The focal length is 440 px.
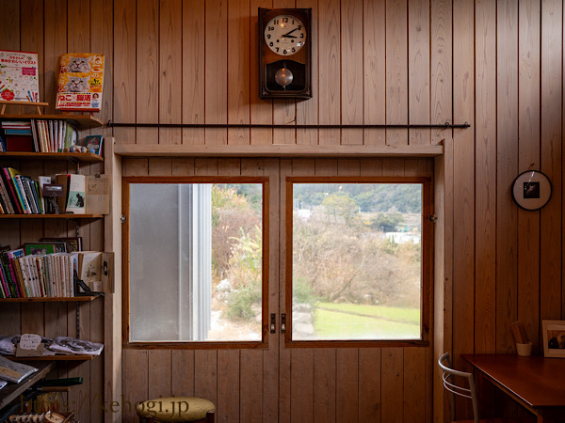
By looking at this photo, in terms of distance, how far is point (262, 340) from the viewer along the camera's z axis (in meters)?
2.70

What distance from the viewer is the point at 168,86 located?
258 centimetres

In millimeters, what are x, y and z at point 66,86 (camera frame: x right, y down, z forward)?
(-1218, -703, 2461)

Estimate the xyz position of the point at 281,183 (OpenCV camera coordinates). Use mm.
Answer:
(-9, -172, 2709)

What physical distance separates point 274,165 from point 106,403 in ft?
5.59

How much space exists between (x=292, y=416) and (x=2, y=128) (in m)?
2.37

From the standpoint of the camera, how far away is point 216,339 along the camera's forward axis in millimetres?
2713

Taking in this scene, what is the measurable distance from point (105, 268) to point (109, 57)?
123cm

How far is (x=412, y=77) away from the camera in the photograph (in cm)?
262

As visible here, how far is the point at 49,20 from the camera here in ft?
8.36

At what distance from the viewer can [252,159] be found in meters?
2.70

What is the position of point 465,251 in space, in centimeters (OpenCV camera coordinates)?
(110, 24, 262)

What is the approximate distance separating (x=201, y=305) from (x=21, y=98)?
1556 mm

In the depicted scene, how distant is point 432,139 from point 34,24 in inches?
96.1

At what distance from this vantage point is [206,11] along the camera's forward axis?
259cm

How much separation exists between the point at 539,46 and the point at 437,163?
0.92 m

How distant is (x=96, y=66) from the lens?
2488 mm

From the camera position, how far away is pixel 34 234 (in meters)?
2.54
